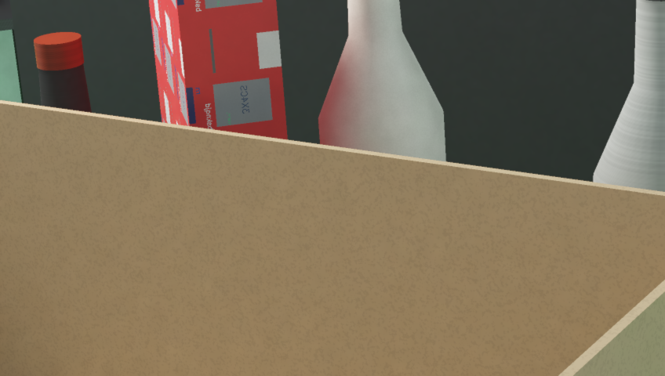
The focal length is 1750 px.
<question>camera distance: the point at (x=121, y=272) less than the point at (x=516, y=45)?
(A) Yes
(B) No</question>
<answer>(A)</answer>
<question>Camera-to-point at (x=11, y=301) range?
(A) 1.071m
(B) 0.728m</question>
<answer>(A)</answer>
<question>Compute the depth of the point at (x=84, y=283) in camera coordinates.
(A) 1.030m
(B) 2.174m</question>
<answer>(A)</answer>
